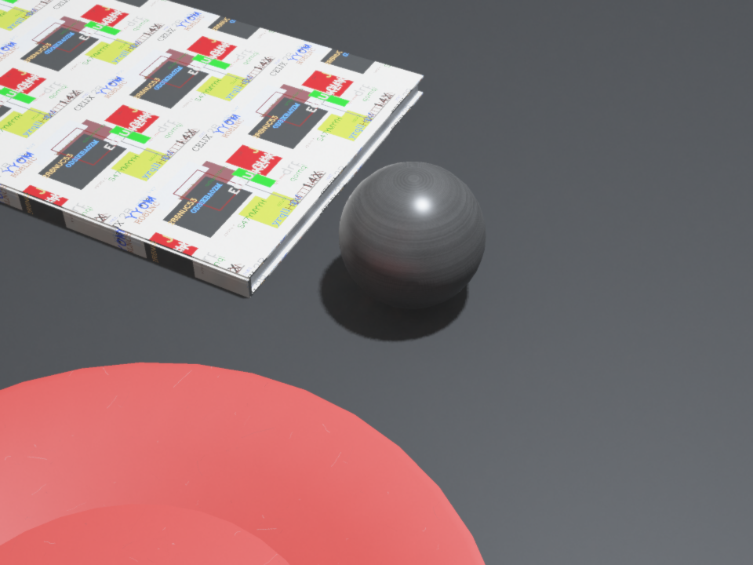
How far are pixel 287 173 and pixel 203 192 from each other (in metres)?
0.037

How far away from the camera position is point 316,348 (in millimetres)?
436

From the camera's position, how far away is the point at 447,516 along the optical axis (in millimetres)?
360

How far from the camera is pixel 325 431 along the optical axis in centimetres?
38.7

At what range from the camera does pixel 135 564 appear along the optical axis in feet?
1.195

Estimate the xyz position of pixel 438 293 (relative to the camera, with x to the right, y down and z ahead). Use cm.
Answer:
(2.3, 0.4, 42.5)

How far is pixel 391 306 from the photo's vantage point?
452mm

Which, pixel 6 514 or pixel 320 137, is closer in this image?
pixel 6 514

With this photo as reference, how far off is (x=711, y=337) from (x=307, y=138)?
19.6cm

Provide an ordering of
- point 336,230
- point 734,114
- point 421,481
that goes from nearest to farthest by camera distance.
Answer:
point 421,481
point 336,230
point 734,114

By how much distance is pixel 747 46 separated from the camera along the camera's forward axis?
583mm

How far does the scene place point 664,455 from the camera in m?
0.399

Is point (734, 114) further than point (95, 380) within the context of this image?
Yes

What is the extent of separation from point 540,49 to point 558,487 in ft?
0.888

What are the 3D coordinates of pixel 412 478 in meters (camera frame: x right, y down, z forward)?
(0.012, 0.064, 0.371)

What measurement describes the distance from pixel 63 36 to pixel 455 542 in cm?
35.1

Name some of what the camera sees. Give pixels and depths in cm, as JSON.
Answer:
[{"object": "ball", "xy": [412, 235], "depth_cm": 41.1}]

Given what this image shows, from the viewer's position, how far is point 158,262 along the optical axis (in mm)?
470
